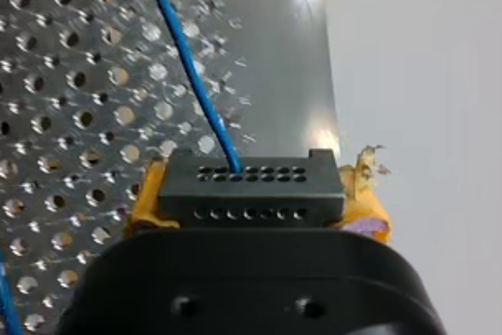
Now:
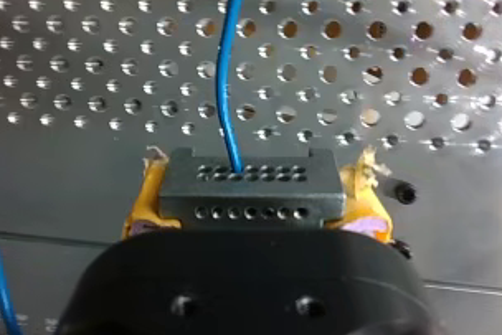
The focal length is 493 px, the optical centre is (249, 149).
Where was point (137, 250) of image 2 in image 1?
on the gripper
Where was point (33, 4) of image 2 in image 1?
out of view
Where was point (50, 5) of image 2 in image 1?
out of view
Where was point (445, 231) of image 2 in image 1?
out of view
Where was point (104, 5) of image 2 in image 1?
out of view
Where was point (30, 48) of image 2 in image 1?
out of view
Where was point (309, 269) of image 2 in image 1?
on the gripper
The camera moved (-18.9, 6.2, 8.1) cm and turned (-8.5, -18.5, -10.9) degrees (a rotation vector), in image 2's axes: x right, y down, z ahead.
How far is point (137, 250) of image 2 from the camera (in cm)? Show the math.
In image 1: it moves with the camera, so can't triangulate
Depth ≈ 8.5 cm
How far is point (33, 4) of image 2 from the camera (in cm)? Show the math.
In image 1: out of view, so can't triangulate
Depth ≈ 26.2 cm
